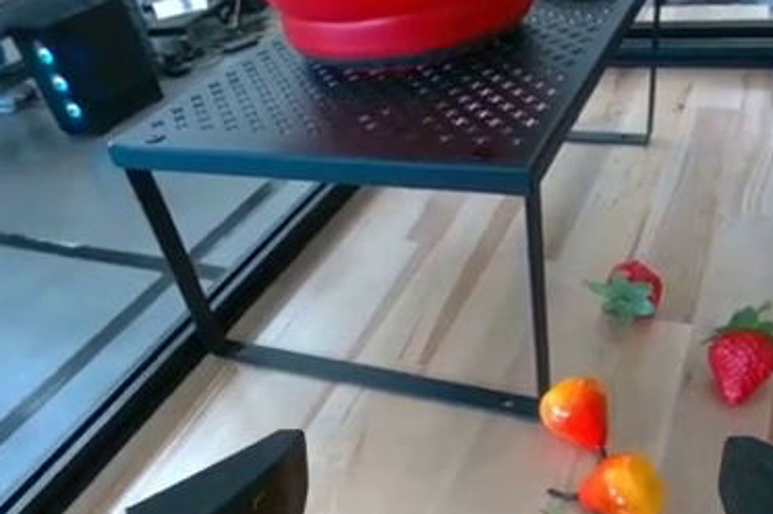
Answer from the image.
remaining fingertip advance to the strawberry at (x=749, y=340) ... 8.3 in.
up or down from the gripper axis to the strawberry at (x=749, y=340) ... Down.
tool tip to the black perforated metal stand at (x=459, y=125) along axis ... 8.2 in.
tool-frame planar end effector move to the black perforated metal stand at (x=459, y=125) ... Left: 0.5 in; up: 2.0 in.
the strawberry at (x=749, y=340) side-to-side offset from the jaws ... Right: 5.0 in.
